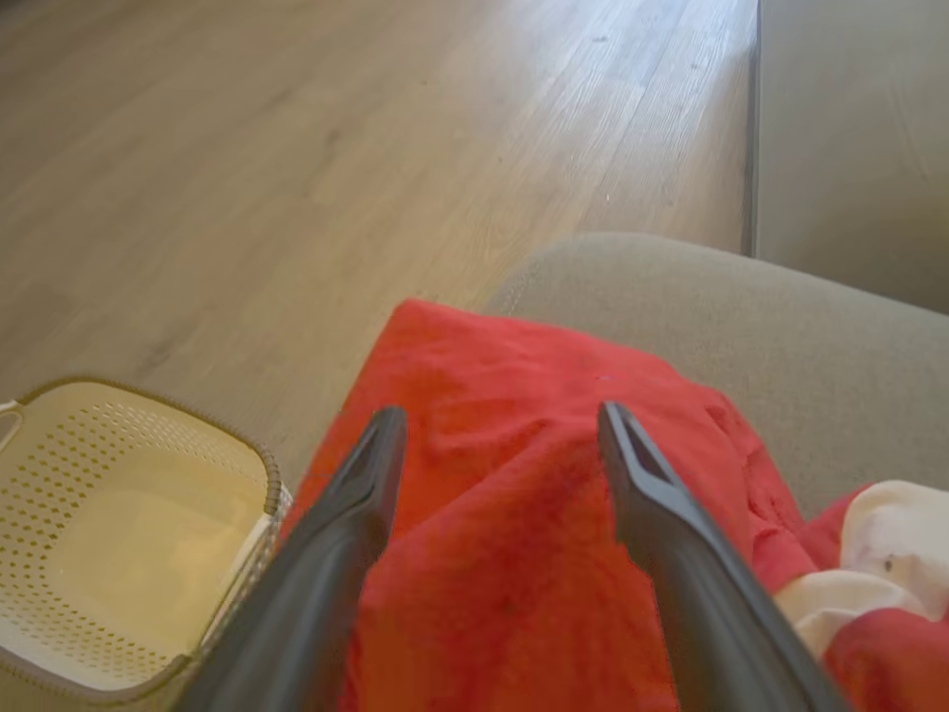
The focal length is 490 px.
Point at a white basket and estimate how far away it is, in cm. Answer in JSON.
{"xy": [93, 534], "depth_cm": 52.8}
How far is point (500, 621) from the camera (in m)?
0.115
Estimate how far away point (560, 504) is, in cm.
12.0
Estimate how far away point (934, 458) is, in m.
0.229
